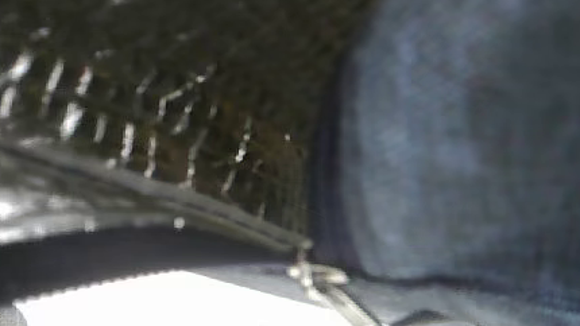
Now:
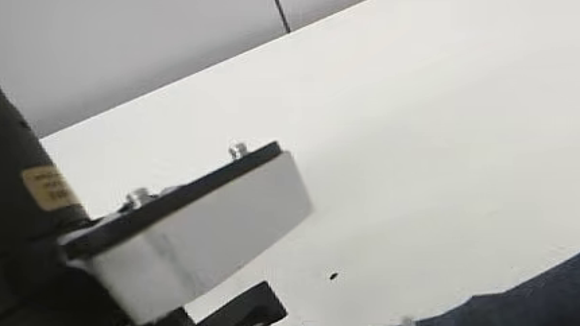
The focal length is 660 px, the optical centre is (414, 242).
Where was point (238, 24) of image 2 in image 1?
out of view
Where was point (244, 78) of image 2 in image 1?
out of view
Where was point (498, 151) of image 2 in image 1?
out of view
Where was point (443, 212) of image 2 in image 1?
out of view
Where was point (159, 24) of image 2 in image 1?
out of view
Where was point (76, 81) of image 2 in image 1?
out of view
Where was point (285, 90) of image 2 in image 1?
out of view
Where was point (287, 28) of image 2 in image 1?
out of view
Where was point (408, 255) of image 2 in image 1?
out of view
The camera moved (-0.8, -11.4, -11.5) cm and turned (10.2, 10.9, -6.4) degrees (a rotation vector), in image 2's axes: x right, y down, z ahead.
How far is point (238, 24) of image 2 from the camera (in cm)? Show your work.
Match in image 1: out of view, so can't triangulate
Estimated depth: about 68.6 cm
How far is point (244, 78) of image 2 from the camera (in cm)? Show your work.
Match in image 1: out of view, so can't triangulate
Estimated depth: about 67.2 cm
